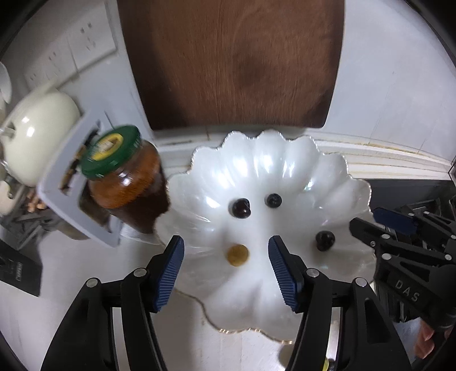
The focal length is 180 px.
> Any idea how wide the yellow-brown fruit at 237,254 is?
2.8 cm
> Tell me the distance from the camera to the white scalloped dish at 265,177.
27.9 cm
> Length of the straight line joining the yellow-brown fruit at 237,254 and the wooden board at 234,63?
23.3 cm
